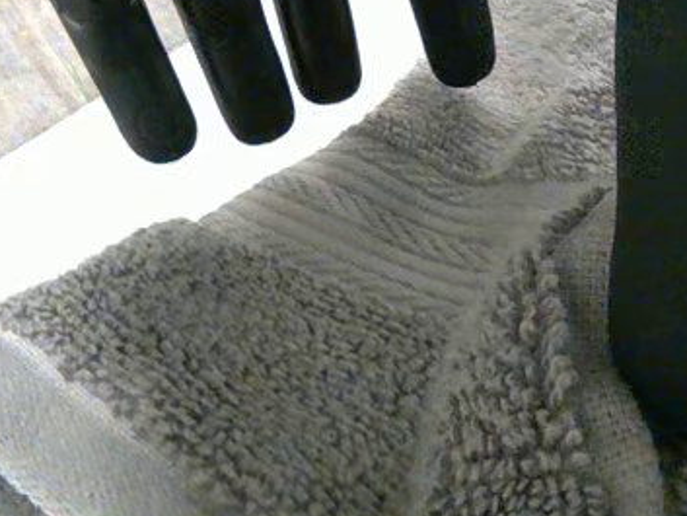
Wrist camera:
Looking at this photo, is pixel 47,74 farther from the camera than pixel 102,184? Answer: yes
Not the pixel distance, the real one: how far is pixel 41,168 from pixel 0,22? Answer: 11.3 cm
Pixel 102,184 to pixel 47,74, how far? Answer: 14.3 cm
